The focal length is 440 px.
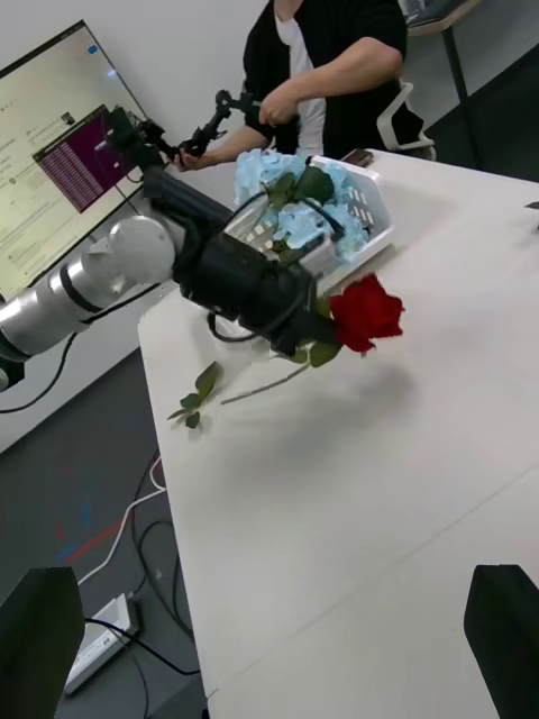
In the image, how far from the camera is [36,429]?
279.9 cm

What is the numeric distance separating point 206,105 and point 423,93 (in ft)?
4.181

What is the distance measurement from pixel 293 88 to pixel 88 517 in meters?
1.851

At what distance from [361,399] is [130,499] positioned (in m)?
1.596

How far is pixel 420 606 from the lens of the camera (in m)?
0.384

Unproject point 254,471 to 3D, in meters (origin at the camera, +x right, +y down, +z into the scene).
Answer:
(-0.013, 0.147, 0.590)

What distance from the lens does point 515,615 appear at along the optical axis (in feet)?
0.272

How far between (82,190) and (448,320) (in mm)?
1848

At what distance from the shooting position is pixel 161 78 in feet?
6.756

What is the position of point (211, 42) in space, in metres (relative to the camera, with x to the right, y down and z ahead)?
(-0.245, -1.499, 2.051)

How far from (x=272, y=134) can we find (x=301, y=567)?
1.307 meters

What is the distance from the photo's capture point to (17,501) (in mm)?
2363

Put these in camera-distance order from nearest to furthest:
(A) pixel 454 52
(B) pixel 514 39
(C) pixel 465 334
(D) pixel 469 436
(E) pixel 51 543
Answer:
(D) pixel 469 436 < (C) pixel 465 334 < (A) pixel 454 52 < (E) pixel 51 543 < (B) pixel 514 39

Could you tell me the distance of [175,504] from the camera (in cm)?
62.8

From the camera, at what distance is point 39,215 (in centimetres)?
184.6

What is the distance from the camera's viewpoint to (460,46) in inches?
95.98

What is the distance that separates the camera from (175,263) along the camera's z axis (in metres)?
0.462

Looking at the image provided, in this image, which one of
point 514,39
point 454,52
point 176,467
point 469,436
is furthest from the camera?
point 514,39

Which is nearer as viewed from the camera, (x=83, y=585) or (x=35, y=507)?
(x=83, y=585)

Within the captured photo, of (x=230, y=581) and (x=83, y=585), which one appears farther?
(x=83, y=585)

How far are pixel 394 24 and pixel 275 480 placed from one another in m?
1.100

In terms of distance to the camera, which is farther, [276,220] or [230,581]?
[276,220]

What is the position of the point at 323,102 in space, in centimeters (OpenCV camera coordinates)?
(17.4, -74.7, 126.6)
